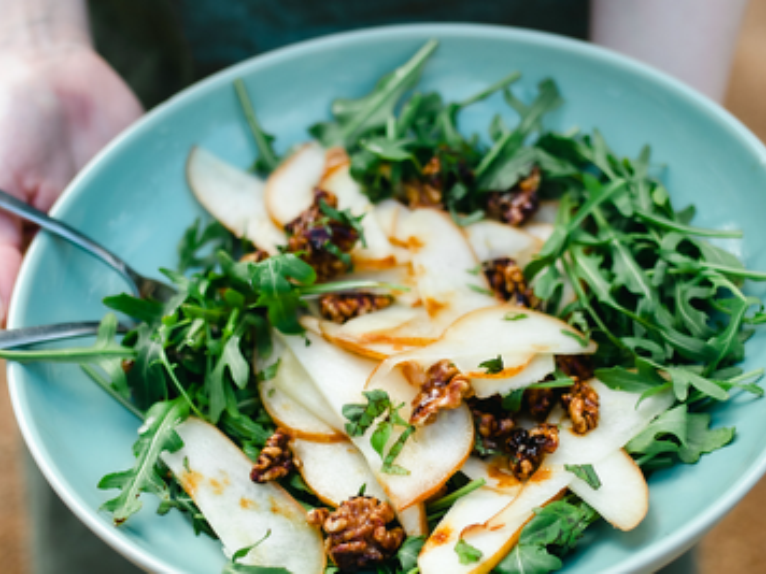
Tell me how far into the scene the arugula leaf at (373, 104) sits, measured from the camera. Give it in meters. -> It's 0.419 meters away.
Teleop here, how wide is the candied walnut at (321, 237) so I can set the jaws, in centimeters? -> Just about 2.6 centimeters.
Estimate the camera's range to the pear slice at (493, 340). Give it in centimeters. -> It's about 33.9 centimeters away.
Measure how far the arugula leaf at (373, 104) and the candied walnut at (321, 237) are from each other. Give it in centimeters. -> It's about 7.9 centimeters.
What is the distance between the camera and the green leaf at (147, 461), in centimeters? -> Roughly 33.2 centimeters.
